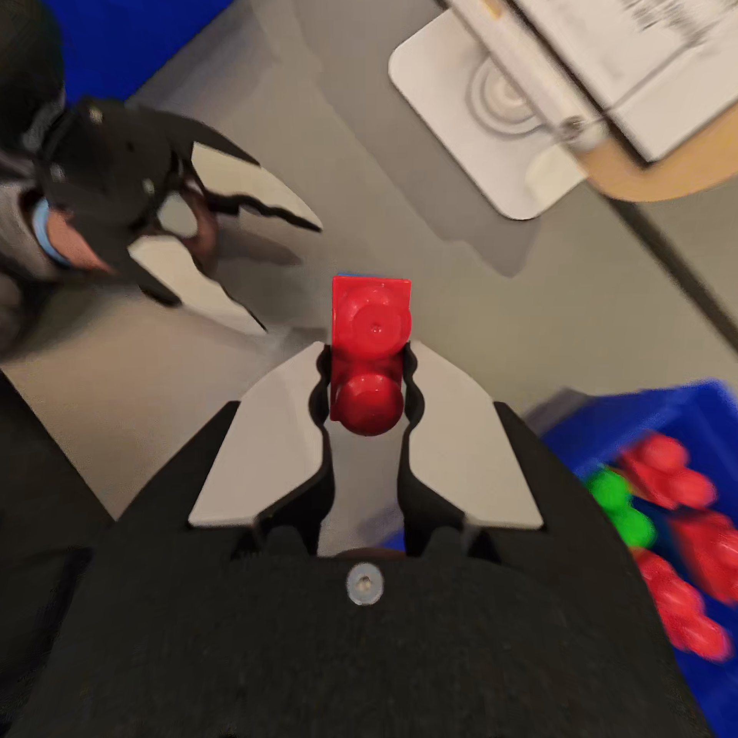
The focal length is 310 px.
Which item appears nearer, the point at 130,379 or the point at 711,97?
the point at 711,97

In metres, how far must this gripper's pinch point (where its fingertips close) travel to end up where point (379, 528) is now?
0.23

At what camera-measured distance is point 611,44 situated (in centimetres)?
16.7

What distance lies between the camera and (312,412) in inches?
3.61

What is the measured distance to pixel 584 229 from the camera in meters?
0.32

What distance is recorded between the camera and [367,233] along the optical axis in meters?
0.32

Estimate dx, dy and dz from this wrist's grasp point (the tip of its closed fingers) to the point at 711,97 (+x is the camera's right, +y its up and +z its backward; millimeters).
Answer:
(172, 127, -12)

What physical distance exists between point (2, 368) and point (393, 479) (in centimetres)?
39.6

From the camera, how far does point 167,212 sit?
21.2 centimetres

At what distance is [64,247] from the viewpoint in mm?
241

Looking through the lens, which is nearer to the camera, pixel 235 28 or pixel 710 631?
pixel 710 631

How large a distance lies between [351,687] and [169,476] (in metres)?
0.06

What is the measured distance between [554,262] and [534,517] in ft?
1.07

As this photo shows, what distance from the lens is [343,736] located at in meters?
0.04

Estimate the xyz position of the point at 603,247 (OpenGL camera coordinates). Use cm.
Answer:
(24.0, 12.4, -31.7)

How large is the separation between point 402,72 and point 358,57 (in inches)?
2.00

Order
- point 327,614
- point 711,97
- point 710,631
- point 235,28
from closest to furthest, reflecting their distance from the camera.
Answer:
point 327,614 → point 711,97 → point 710,631 → point 235,28

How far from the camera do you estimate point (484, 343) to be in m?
0.31

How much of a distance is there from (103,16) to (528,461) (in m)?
0.45

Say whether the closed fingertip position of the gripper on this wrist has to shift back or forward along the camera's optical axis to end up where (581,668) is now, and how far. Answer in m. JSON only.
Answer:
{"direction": "back", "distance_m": 0.102}

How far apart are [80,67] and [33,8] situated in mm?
256

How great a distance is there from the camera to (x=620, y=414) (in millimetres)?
243

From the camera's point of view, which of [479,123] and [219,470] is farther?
[479,123]

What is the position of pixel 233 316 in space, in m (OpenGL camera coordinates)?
(-0.094, 0.037, -0.214)

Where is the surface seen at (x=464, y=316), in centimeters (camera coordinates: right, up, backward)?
(9.6, 5.3, -31.2)

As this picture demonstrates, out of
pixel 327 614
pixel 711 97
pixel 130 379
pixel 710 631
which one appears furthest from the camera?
pixel 130 379

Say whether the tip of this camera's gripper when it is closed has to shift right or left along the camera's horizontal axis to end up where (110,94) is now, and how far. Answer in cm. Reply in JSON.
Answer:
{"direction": "left", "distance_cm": 25.3}
